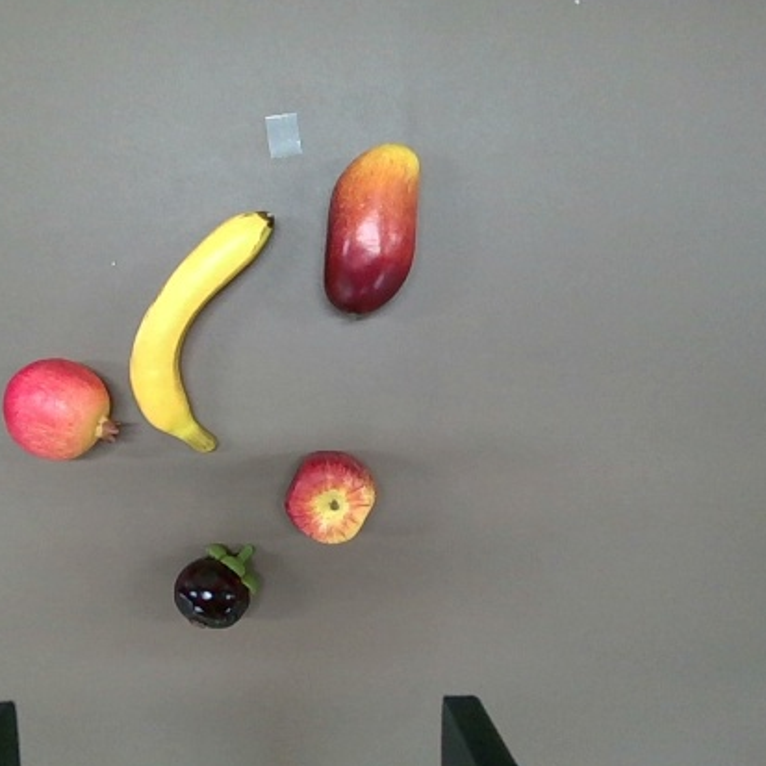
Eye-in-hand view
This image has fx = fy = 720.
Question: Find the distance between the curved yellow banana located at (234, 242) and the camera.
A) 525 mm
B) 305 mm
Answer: A

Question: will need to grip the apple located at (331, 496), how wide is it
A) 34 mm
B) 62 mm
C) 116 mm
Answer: B

